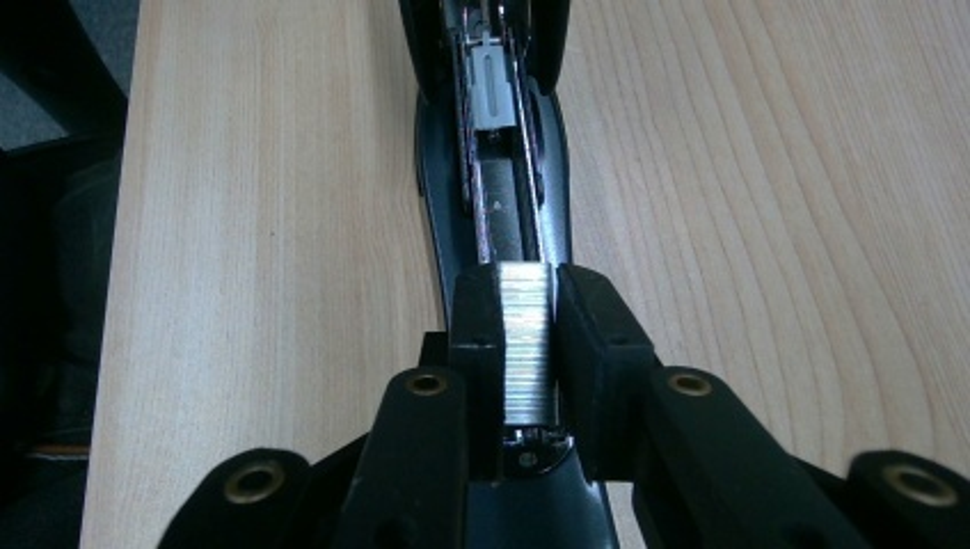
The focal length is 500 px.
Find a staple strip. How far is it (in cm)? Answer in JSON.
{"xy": [527, 337], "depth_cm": 9.7}
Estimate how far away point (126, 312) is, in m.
0.170
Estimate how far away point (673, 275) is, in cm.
16.9
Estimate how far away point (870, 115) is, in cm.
18.7
